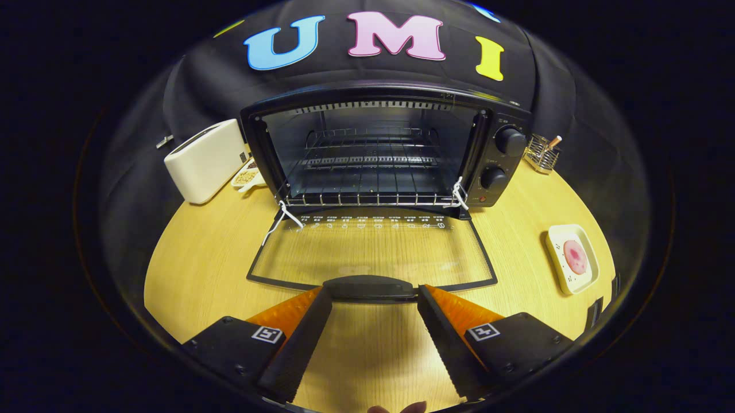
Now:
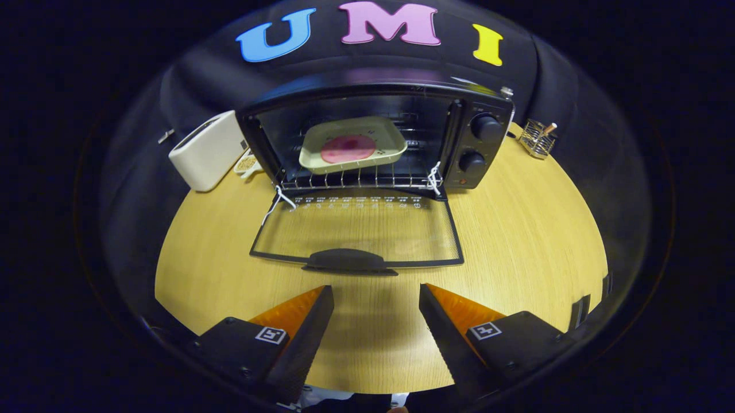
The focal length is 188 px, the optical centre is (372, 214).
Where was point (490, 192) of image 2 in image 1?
[505, 209]
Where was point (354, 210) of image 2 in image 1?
[367, 232]
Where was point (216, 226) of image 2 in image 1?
[209, 243]
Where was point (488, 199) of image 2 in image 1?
[505, 216]
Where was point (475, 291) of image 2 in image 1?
[501, 311]
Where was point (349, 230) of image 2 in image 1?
[364, 253]
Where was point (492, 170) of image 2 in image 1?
[508, 186]
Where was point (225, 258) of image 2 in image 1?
[219, 280]
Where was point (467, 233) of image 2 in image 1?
[489, 253]
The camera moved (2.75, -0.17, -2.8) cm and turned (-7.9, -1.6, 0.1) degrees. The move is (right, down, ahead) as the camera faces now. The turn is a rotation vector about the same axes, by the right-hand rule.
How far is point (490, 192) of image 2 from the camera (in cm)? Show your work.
Same point in image 1: (505, 209)
Lens distortion: too large to triangulate
Estimated depth ~ 28.1 cm
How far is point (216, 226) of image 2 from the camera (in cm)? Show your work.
Same point in image 1: (209, 243)
Lens distortion: too large to triangulate
Estimated depth ~ 26.9 cm
